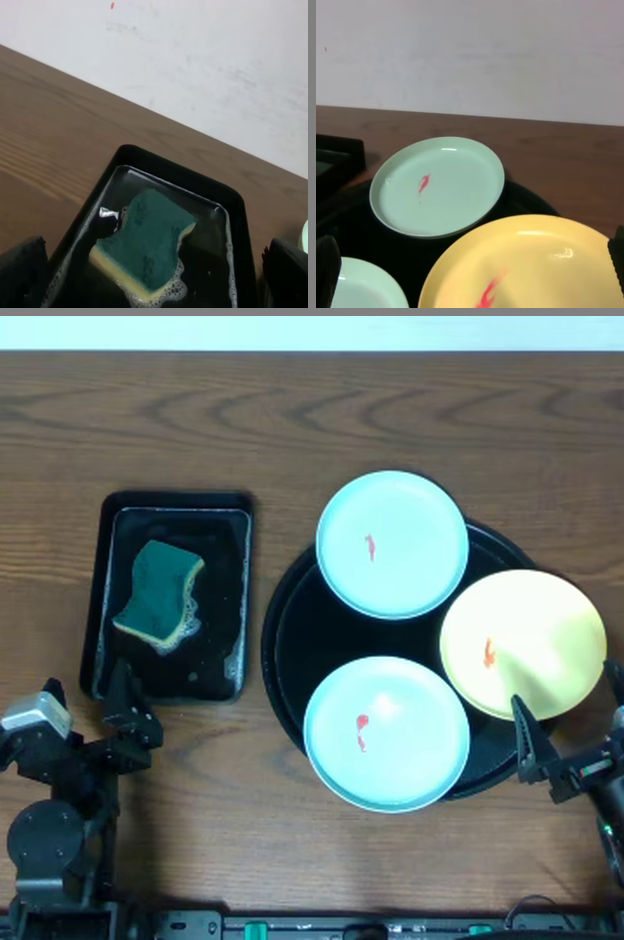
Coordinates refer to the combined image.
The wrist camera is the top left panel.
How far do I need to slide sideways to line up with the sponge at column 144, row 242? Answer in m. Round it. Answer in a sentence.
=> Measured left/right from the fingertips, the sponge at column 144, row 242 sits 0.01 meters left.
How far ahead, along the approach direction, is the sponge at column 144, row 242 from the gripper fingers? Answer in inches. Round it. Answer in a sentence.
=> Looking down the gripper's axis, the fingertips are behind the sponge at column 144, row 242 by 5 inches.
